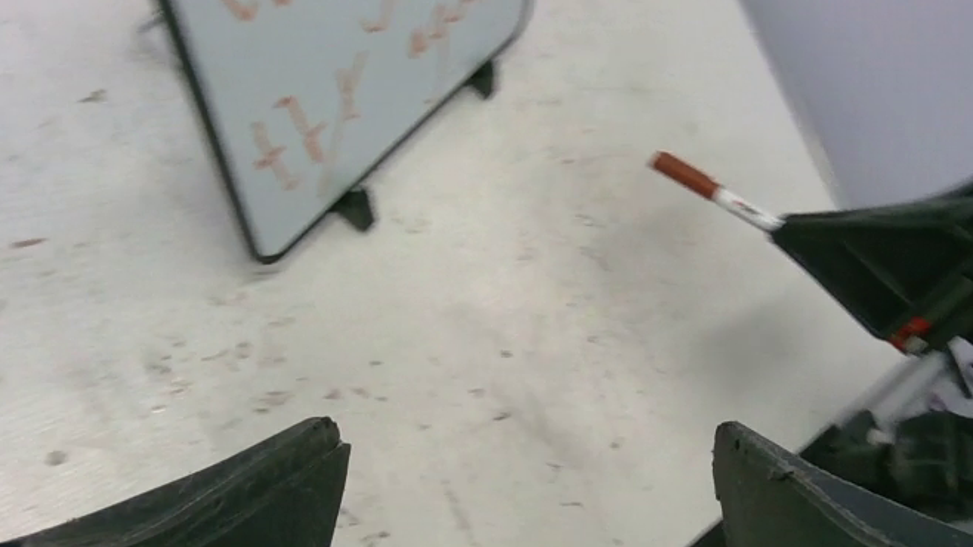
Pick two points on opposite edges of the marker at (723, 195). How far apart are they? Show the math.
Real span ≈ 7.9 cm
Endpoints: (654, 157), (778, 227)
Span in pixels = sqrt((778 - 654)^2 + (227 - 157)^2) = 142 px
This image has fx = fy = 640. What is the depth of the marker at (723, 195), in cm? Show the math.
Depth = focal length * real span / span in pixels = 640 * 7.9 / 142 = 35.6 cm
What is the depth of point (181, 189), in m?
0.361
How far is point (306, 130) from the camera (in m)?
0.324
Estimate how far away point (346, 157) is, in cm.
36.8
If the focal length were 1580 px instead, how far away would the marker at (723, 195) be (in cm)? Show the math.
Depth = focal length * real span / span in pixels = 1580 * 7.9 / 142 = 87.9 cm
